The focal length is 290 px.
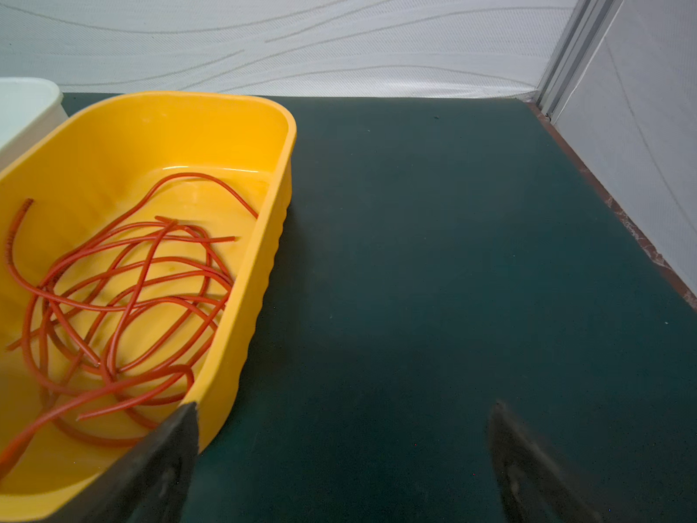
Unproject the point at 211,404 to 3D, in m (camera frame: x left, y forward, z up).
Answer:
(0.055, 0.118, -0.053)

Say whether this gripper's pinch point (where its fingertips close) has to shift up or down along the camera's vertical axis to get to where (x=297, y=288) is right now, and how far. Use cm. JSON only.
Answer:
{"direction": "up", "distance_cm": 3.0}

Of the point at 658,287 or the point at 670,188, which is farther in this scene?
the point at 670,188

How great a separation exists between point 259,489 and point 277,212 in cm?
13.9

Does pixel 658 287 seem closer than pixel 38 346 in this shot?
No

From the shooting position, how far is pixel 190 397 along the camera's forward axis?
0.341 ft

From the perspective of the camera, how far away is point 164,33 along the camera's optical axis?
0.341 meters

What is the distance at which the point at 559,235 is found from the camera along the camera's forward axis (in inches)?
9.57

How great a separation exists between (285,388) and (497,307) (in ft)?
0.478

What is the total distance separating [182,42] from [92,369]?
36.3 centimetres

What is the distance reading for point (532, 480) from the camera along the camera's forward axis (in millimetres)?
76

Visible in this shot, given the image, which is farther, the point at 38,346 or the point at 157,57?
the point at 157,57

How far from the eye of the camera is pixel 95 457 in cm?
14.1

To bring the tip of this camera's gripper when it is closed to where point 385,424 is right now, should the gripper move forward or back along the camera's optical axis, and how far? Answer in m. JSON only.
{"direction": "forward", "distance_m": 0.064}

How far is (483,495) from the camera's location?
14.4 centimetres

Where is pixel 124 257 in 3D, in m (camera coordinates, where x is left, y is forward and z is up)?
(0.163, 0.212, 0.003)

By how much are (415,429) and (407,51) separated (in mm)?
396

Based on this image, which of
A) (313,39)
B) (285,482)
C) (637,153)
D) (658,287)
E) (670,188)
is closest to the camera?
(285,482)

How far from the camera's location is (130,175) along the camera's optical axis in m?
0.244

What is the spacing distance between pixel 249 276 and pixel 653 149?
0.394 m

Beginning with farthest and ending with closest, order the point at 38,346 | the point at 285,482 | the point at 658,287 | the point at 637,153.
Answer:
the point at 637,153
the point at 658,287
the point at 38,346
the point at 285,482

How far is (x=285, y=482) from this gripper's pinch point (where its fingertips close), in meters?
0.076

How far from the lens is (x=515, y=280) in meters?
0.216

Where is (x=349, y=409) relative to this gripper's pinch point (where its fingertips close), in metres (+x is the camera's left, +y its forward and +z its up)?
(-0.003, 0.067, -0.028)

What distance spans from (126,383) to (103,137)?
0.594 ft

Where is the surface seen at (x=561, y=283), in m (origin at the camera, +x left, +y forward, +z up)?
(-0.153, 0.215, -0.015)

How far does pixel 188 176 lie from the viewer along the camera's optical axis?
0.250 metres
